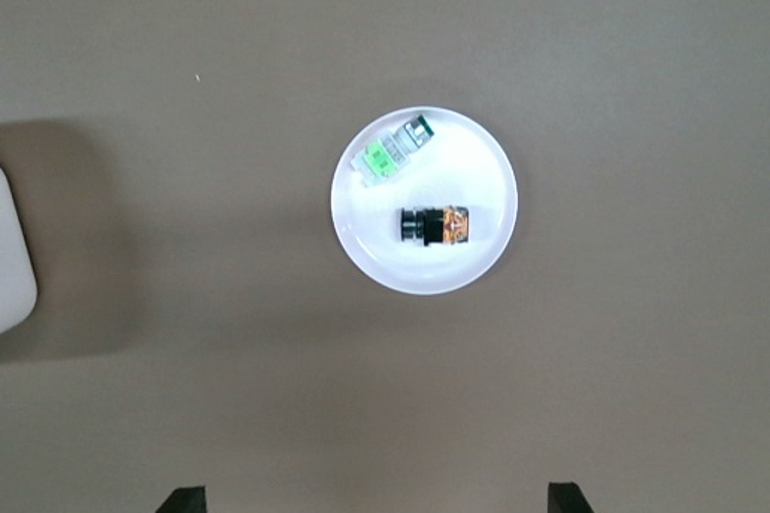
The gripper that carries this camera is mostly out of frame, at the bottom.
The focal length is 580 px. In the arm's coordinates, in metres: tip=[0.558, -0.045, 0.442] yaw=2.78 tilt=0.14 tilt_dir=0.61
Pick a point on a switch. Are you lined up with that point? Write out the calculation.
Switch: pixel (433, 225)
Where the gripper would land: (435, 243)
Gap right in the picture ~ -0.001 m
Gap up in the picture ~ 0.020 m
Picture right, in the arm's axes = (cos(yaw), sin(yaw)) = (cos(2.78), sin(2.78)) = (-0.935, 0.354)
Picture up, in the arm's axes = (-sin(yaw), cos(yaw)) = (-0.354, -0.935)
Move = gap right * picture right + gap up * picture up = -0.001 * (-0.935, 0.354) + 0.020 * (-0.354, -0.935) = (-0.006, -0.019) m
Target = tip + move = (0.558, -0.045) + (-0.006, -0.019) = (0.552, -0.064) m
Distance to move = sqrt((-0.006)**2 + (-0.019)**2) = 0.01992 m
Lined up (within 0.02 m)? 0.01992 < 0.02, so yes
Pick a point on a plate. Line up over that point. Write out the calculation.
Plate: pixel (488, 257)
Where the gripper would land: (435, 243)
Gap right in the picture ~ 0.054 m
Gap up in the picture ~ -0.013 m
Picture right, in the arm's axes = (cos(yaw), sin(yaw)) = (cos(2.78), sin(2.78)) = (-0.935, 0.354)
Picture up, in the arm's axes = (-sin(yaw), cos(yaw)) = (-0.354, -0.935)
Move = gap right * picture right + gap up * picture up = 0.054 * (-0.935, 0.354) + (-0.013) * (-0.354, -0.935) = (-0.046, 0.031) m
Target = tip + move = (0.558, -0.045) + (-0.046, 0.031) = (0.512, -0.014) m
Distance to move = sqrt((-0.046)**2 + 0.031**2) = 0.055 m
Lined up before moving (within 0.02 m)? 0.055 >= 0.02, so no
